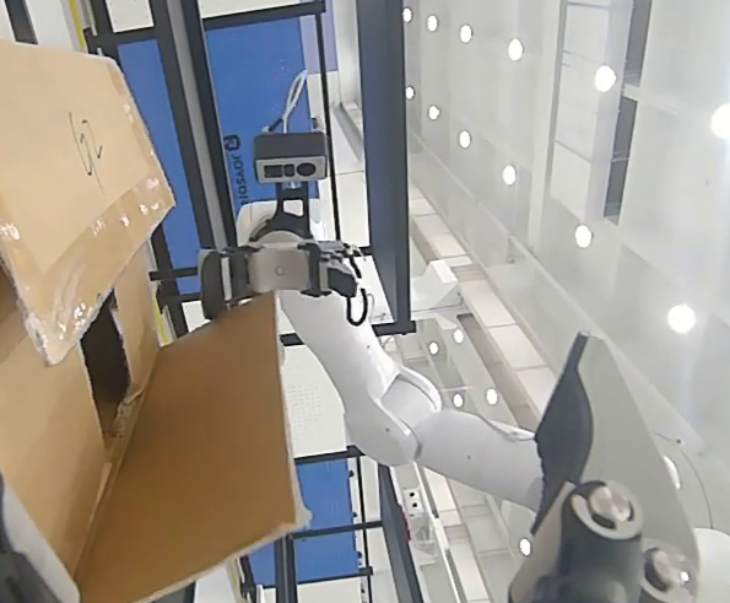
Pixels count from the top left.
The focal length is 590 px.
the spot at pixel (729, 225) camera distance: 4.72 m
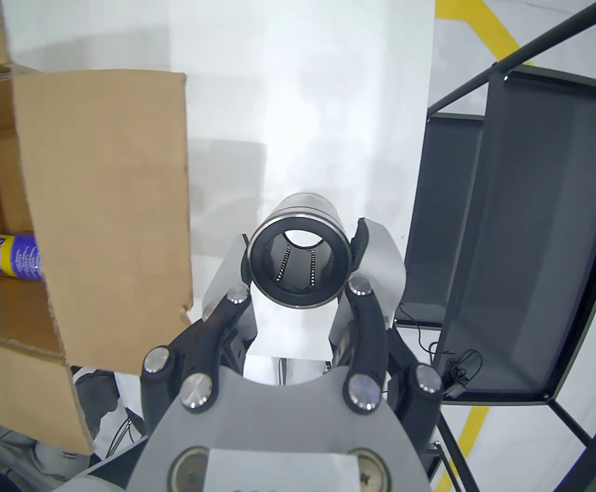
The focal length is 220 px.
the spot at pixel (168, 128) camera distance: 0.13 m
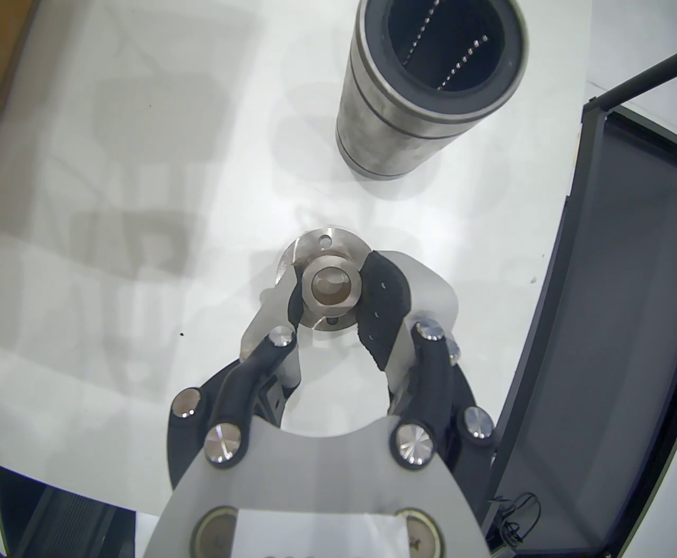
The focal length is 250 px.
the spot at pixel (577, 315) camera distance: 0.38 m
